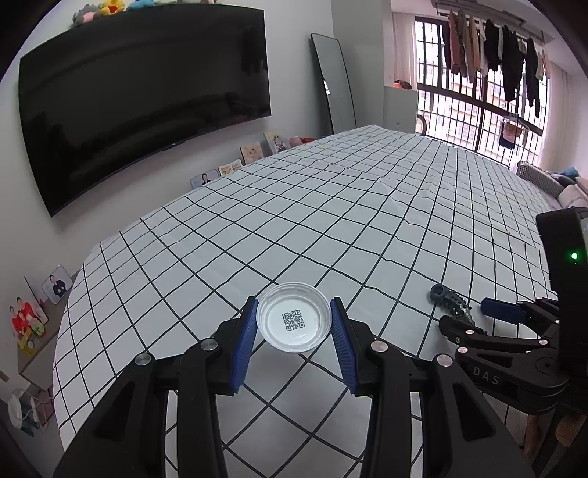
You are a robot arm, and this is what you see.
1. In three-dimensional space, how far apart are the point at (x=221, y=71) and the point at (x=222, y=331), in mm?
Approx. 1353 millimetres
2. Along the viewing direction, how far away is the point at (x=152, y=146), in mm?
Approx. 842 millimetres
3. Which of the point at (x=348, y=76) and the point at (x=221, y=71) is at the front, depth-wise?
The point at (x=221, y=71)
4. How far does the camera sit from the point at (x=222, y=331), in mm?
Approx. 87 millimetres
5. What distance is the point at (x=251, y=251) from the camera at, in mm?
Approx. 261 millimetres
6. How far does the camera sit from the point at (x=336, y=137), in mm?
Approx. 670 millimetres
